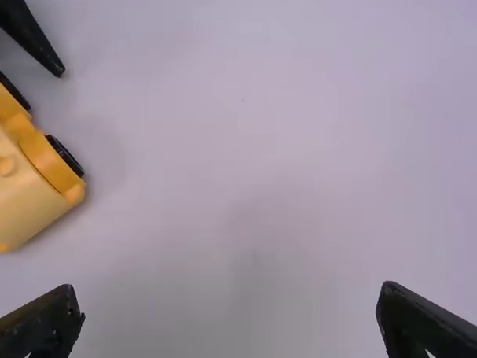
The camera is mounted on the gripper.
Determine if the end effector, advanced 9 cm along its pointing direction, would still be short of the car @ (13, 180). Write 1 for yes and 0 for no.
0
In the gripper frame, what is the left/right and up/down move toward the car @ (13, 180)? Measure in cm. Leave out the unit. Use signs: + is right and up.
-9.3, +1.8
